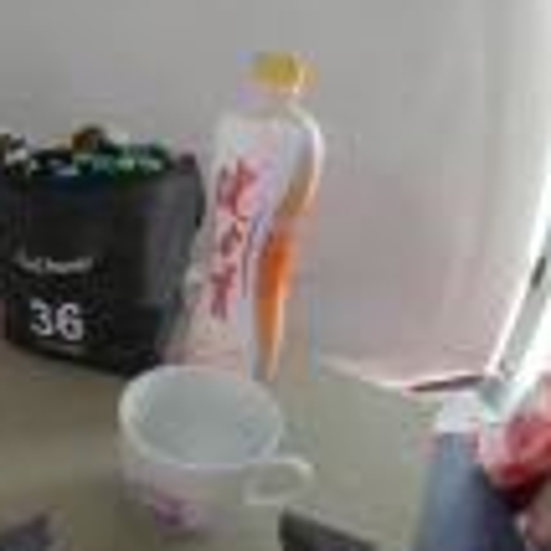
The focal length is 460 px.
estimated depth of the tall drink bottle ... 263 millimetres
